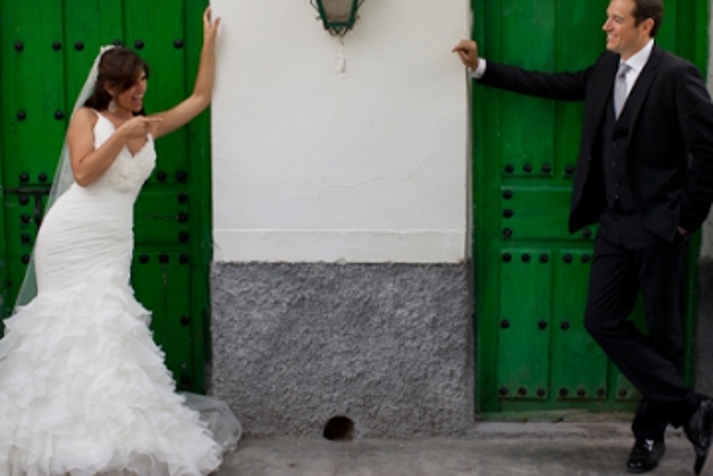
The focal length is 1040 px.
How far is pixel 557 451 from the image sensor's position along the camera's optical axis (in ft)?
15.5

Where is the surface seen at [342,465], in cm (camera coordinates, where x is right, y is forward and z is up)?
(-6, 454, -98)

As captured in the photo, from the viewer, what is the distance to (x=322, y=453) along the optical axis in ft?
15.4

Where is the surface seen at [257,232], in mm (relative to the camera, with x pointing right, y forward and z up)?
(-443, 4675, 27)

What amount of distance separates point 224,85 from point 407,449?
182 centimetres

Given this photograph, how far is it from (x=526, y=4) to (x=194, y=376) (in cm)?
235

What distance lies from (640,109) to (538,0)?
0.83 metres

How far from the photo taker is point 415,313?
4.73 metres

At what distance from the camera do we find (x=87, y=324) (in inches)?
161

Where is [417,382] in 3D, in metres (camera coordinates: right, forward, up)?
(0.28, 4.80, -0.66)

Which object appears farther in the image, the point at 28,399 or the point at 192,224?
the point at 192,224

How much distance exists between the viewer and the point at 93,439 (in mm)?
4019

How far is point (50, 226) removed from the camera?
13.7 ft

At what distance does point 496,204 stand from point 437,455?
117 centimetres

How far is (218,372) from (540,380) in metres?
1.52

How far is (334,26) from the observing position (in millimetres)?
4465

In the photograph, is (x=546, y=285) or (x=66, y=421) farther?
(x=546, y=285)

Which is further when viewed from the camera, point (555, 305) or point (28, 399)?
point (555, 305)

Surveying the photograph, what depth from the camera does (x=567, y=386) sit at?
502 centimetres

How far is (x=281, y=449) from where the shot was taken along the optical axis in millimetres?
4715

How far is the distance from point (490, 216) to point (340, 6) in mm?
1210
